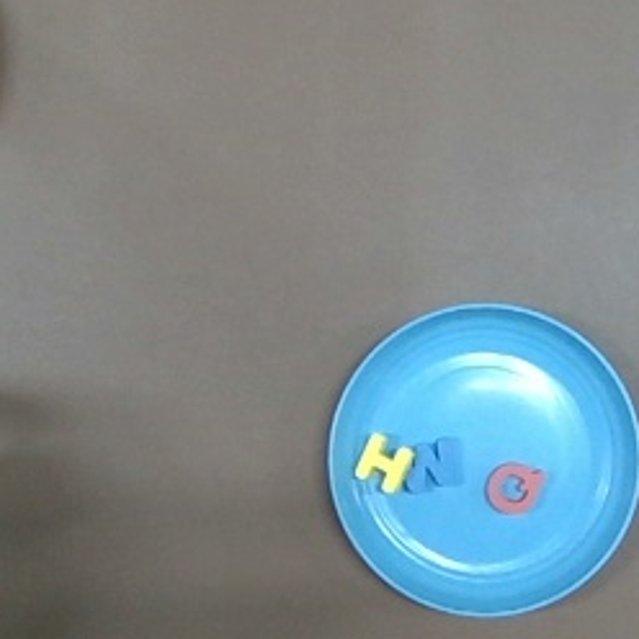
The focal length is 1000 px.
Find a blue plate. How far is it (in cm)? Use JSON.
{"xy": [485, 444], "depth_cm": 64.8}
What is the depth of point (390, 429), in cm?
65.0
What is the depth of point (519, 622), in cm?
65.2
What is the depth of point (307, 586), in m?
0.660
